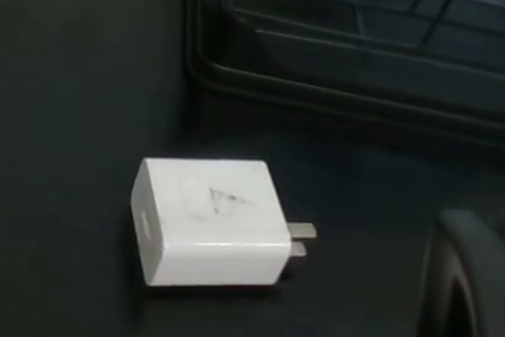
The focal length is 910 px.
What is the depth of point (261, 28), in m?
0.466
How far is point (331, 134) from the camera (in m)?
0.457
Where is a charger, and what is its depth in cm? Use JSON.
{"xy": [208, 225], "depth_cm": 35.5}
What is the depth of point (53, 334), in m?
0.335
